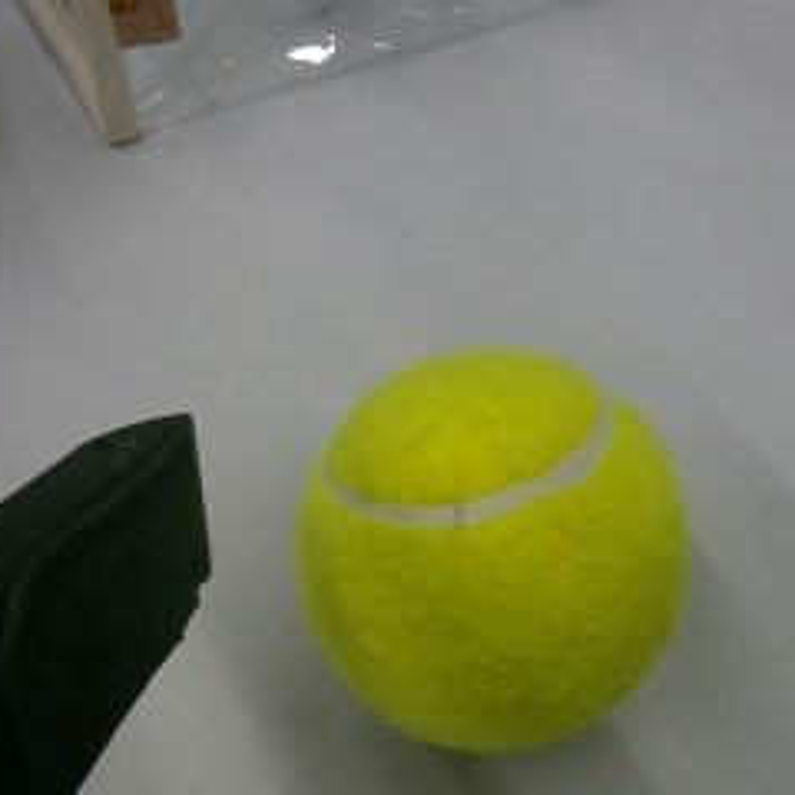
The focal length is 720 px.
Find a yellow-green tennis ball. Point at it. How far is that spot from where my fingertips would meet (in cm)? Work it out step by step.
Where the fingertips would meet: at (549, 438), depth ≈ 11.2 cm
Yellow-green tennis ball: at (495, 528), depth ≈ 9.5 cm
Forward = object depth - fingertip depth = 9.5 - 11.2 = -1.7 cm
Right of the fingertips ≈ -0.8 cm
Down from the fingertips ≈ 1.1 cm
Straight-line distance = √(forward² + right² + down²) = √((-1.7)² + (-0.8)² + 1.1²) = 2.2 cm
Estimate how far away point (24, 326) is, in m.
0.184
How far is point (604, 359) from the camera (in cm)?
19.1
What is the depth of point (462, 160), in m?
0.227
